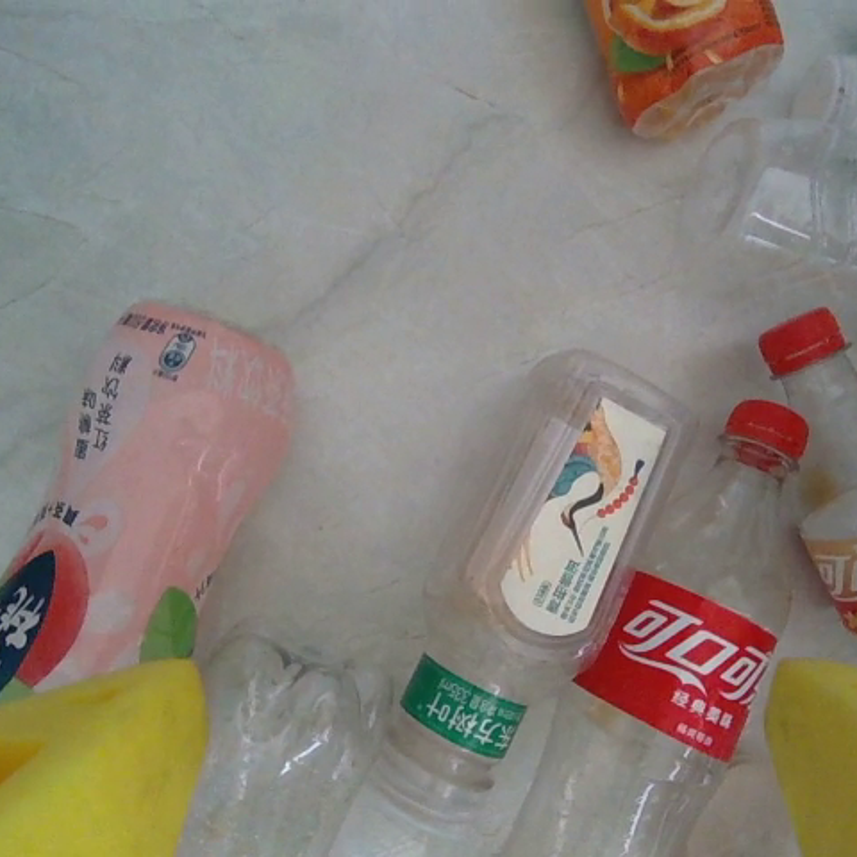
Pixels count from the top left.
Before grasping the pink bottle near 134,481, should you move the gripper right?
No
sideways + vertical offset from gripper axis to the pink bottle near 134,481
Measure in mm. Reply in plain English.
The in-plane displacement from the gripper axis to the pink bottle near 134,481 amounts to 97 mm left and 26 mm down.
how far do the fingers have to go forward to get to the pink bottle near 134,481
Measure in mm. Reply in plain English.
Projected onto the approach axis, the distance from the fingertips to the pink bottle near 134,481 comes to 102 mm.
